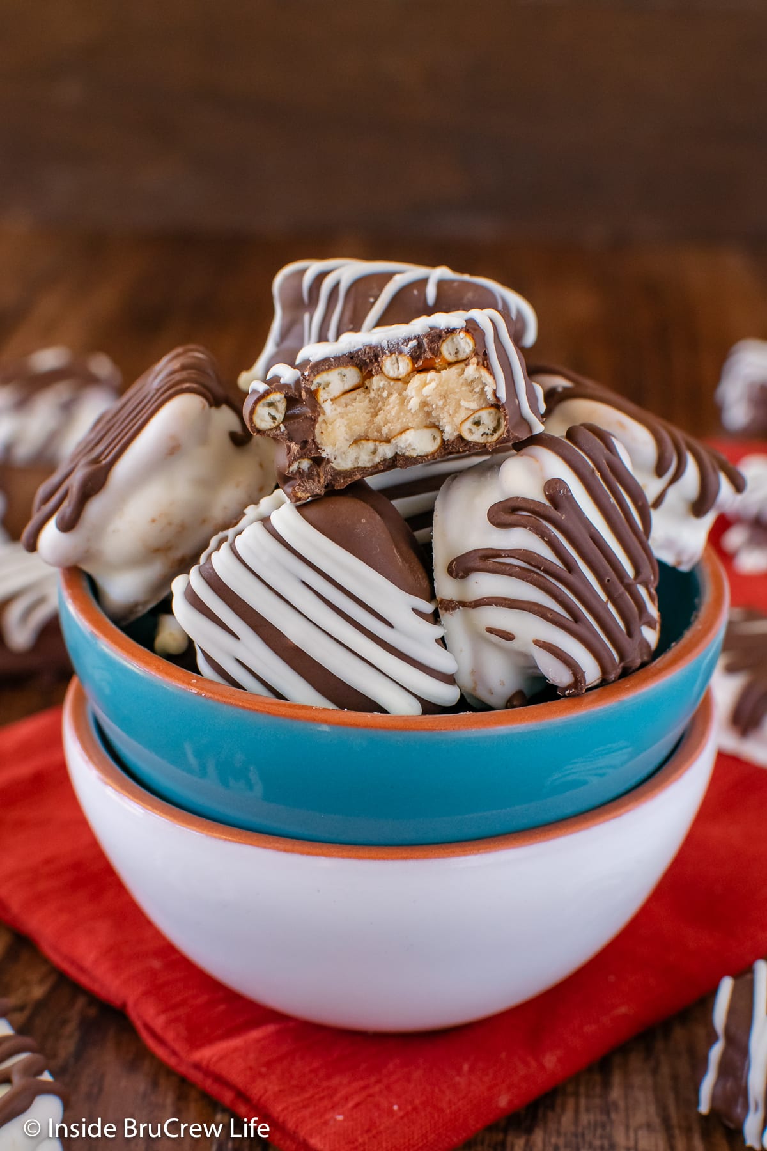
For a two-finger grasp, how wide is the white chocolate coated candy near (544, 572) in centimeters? About 4.4 centimeters.
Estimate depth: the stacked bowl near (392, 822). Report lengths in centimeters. About 29.6 centimeters.
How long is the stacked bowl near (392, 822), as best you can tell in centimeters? About 9.8 centimeters.
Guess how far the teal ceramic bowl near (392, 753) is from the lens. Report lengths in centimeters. About 28.8 centimeters.
